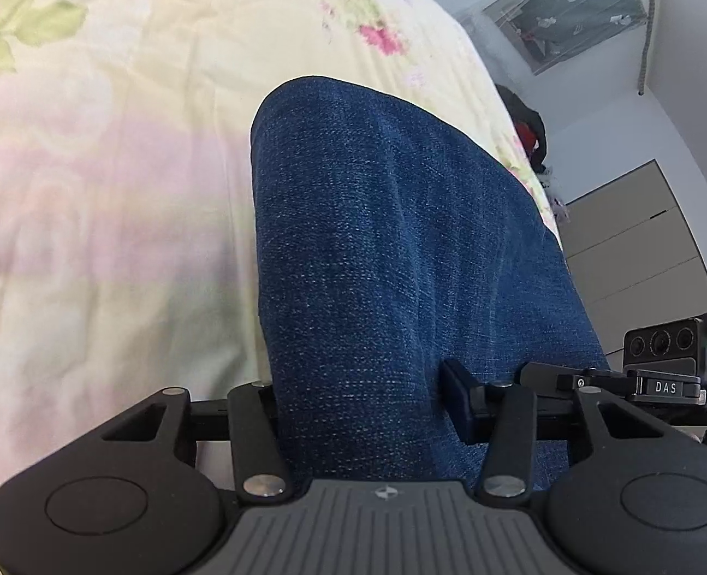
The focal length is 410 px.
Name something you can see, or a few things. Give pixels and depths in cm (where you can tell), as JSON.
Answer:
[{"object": "bedspread", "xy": [110, 233], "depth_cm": 17.2}, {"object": "pants", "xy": [401, 259]}]

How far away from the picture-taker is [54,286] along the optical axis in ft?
0.473

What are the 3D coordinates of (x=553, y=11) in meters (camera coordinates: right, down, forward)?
(1.309, -1.855, 2.031)

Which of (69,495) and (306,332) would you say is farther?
(306,332)

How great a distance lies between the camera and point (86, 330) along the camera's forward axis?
0.491 feet

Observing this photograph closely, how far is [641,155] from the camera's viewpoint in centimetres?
266.5

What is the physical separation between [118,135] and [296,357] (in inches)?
6.84

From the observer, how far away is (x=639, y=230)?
258.6 cm

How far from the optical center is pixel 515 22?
84.18 inches

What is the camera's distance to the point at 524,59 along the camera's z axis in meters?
2.452

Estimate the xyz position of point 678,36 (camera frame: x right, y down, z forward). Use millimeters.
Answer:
(2338, -1829, 1821)

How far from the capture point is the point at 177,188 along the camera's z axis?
0.682 feet

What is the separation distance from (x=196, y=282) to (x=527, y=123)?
2946 mm

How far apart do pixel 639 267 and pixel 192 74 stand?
10.634ft

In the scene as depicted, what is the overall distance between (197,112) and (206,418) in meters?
0.211

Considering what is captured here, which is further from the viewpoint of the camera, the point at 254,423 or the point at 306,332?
the point at 306,332

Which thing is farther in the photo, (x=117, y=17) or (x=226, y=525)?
(x=117, y=17)

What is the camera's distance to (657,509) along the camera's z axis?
0.145 ft
